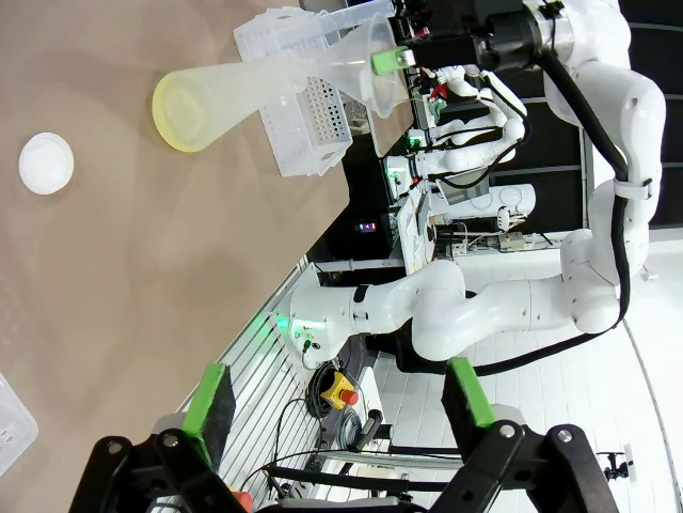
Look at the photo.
<question>Camera distance of the flask near <244, 90>? Use a full sentence.</question>
<answer>From the lens, the flask near <244, 90> is about 35.9 centimeters away.</answer>
<question>Who's closer to the camera, the surface at <153, 58> or the surface at <351, 320>? Use a full sentence.</question>
<answer>From the camera's viewpoint, the closer of the surface at <153, 58> and the surface at <351, 320> is the surface at <153, 58>.</answer>
<question>From this vantage point, how far off is the surface at <184, 71>? Use a full sentence.</question>
<answer>The depth of the surface at <184, 71> is 38.6 centimeters.</answer>
<question>camera to the surface at <158, 358> distance pls
Use a full sentence.</question>
<answer>The distance between the lens and the surface at <158, 358> is 37.0 centimeters.</answer>
<question>Which is nearer in depth, the surface at <494, 431> or the surface at <360, 145>? Use a full sentence.</question>
<answer>When the surface at <494, 431> and the surface at <360, 145> are compared by distance to the camera, the closer is the surface at <494, 431>.</answer>
<question>how far is it the surface at <133, 153> to the flask near <244, 90>
Use a full sentence.</question>
<answer>The 3D distance between the surface at <133, 153> and the flask near <244, 90> comes to 13.4 centimeters.</answer>
<question>What's the straight distance from the surface at <153, 58> over to the surface at <494, 431>? Reply in plain English.</question>
<answer>Straight-line distance, the surface at <153, 58> to the surface at <494, 431>: 48.0 centimeters.</answer>
